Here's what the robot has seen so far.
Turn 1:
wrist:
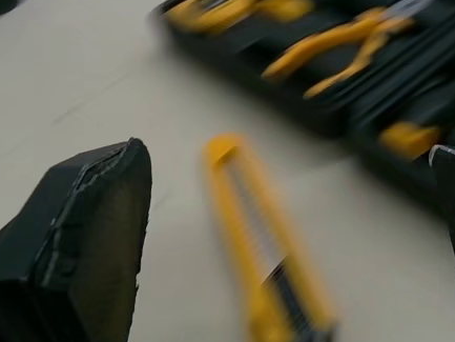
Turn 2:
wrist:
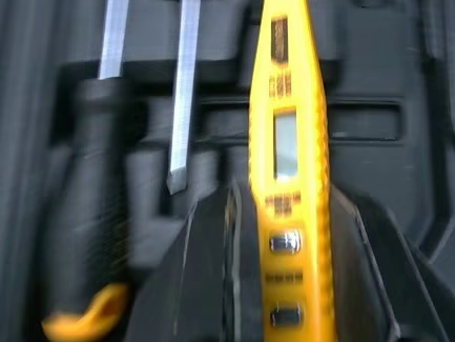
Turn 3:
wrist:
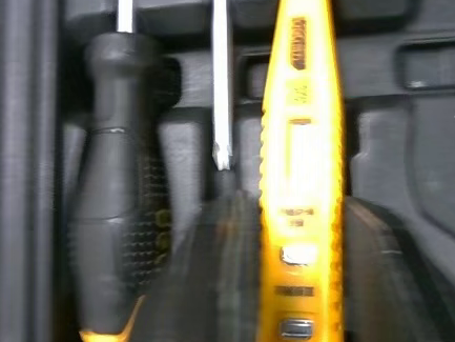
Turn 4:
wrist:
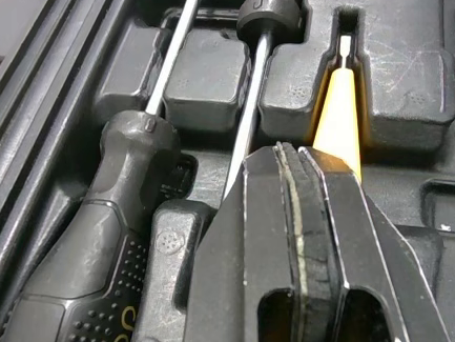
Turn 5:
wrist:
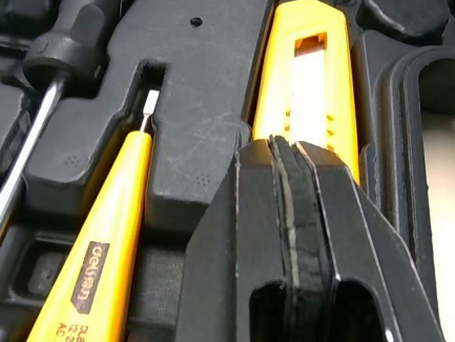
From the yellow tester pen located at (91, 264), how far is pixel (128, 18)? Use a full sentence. The segment joining the yellow tester pen located at (91, 264) and pixel (128, 18) has a length of 0.075 m.
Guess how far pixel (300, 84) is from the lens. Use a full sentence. The distance from the camera to pixel (300, 84) comes out to 0.118 m.
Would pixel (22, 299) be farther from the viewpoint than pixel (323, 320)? Yes.
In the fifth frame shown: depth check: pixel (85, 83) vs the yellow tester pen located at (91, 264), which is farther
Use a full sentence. Ranking pixel (85, 83) and the yellow tester pen located at (91, 264) by depth, the farther comes out as pixel (85, 83).
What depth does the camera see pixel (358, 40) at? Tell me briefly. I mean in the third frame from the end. In camera coordinates, pixel (358, 40) has a depth of 0.109 m.
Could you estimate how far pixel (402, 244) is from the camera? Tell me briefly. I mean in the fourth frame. Looking through the camera, pixel (402, 244) is about 0.063 m away.
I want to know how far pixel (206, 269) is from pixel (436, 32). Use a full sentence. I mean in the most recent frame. Measured point to point, pixel (206, 269) and pixel (436, 32) are 0.124 m apart.
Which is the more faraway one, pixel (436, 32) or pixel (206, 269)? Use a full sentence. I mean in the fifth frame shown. Of pixel (436, 32) and pixel (206, 269), the one with the larger depth is pixel (436, 32).
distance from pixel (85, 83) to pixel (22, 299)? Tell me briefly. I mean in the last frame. From pixel (85, 83) to pixel (22, 299) it is 0.057 m.
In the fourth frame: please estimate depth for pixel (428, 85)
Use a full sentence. The estimated depth of pixel (428, 85) from the camera is 0.102 m.
